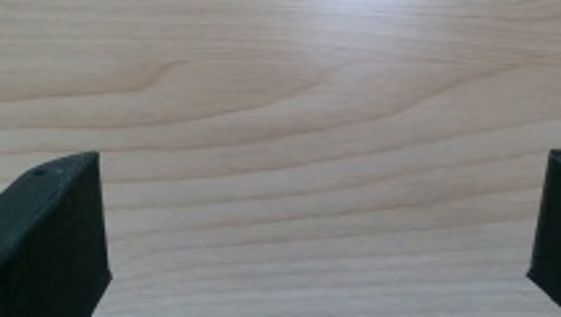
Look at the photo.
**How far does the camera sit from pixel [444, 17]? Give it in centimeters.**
19.7

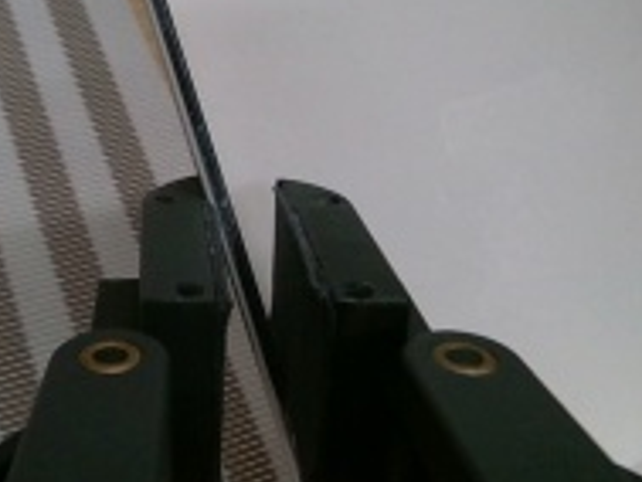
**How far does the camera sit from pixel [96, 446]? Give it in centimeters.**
5.8

